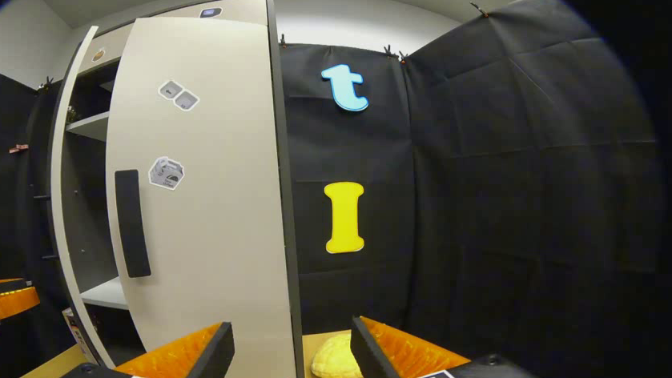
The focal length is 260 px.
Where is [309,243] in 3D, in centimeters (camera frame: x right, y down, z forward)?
(-10.8, 25.8, 105.4)

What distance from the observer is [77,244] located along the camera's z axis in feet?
1.096

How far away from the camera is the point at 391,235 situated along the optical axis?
1157 millimetres

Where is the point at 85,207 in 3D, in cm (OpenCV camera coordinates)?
(-58.2, 3.5, 38.5)

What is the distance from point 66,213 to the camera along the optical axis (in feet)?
1.026

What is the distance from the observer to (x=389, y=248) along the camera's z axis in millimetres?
1152

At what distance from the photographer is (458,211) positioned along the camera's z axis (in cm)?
97.6

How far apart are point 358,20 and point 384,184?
1234 mm

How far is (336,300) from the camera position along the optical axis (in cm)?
106.9

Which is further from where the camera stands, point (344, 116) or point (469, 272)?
point (344, 116)

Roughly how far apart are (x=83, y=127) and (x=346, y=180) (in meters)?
0.981

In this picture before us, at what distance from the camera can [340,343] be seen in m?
0.608

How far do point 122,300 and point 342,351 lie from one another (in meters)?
0.578

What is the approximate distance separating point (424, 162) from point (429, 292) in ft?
2.232

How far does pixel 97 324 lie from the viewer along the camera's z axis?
0.318 meters

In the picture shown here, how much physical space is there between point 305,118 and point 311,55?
16.55 inches

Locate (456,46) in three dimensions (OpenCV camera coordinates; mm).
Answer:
(586, -733, 899)

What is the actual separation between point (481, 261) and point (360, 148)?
74.6 centimetres

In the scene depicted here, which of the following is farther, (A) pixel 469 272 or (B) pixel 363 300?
(B) pixel 363 300

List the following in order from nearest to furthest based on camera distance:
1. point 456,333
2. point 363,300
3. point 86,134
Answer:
point 86,134
point 456,333
point 363,300

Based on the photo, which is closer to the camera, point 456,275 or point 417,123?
point 456,275

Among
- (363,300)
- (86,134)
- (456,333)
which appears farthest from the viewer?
(363,300)

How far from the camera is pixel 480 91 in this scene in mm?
843
